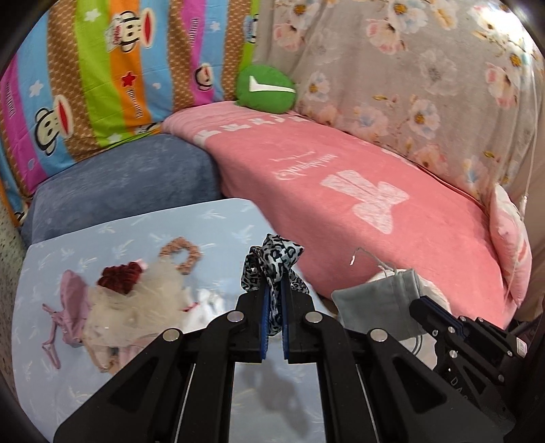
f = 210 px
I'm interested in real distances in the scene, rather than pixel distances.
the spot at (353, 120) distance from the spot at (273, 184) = 71 centimetres
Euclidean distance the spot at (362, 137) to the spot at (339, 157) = 40 centimetres
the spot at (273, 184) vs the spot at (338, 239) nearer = the spot at (338, 239)
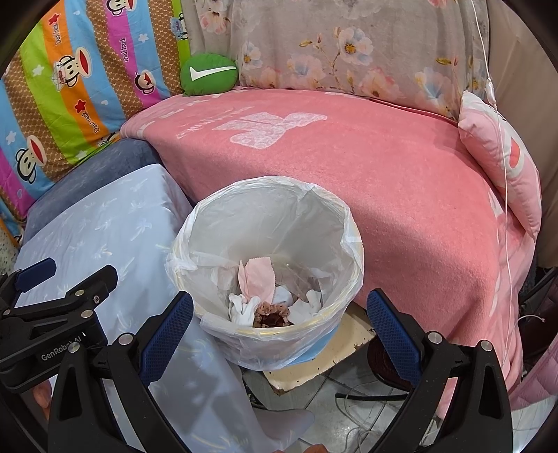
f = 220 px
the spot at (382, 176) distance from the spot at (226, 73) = 116 centimetres
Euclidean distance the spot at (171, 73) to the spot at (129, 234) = 116 centimetres
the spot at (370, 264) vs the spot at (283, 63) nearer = the spot at (370, 264)
